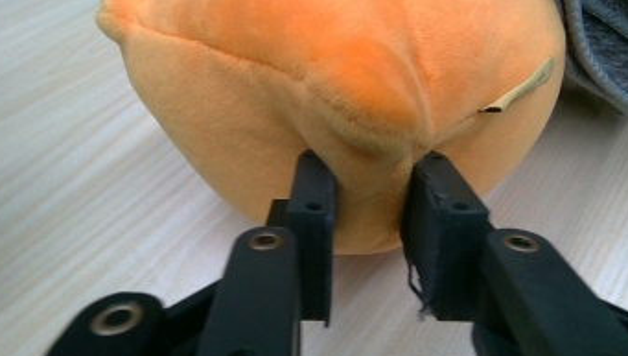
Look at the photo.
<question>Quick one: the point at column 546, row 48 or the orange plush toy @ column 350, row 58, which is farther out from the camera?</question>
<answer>the point at column 546, row 48</answer>
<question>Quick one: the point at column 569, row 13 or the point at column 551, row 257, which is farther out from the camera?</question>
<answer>the point at column 569, row 13</answer>
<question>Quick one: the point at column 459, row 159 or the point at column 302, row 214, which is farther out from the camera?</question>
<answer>the point at column 459, row 159</answer>
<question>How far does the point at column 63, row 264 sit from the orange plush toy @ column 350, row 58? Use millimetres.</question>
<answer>154 millimetres</answer>
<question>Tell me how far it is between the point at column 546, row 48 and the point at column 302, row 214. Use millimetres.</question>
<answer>91 millimetres</answer>
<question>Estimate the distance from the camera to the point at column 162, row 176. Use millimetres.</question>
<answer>191 millimetres</answer>
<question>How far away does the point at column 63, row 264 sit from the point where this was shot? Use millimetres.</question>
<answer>169 millimetres</answer>
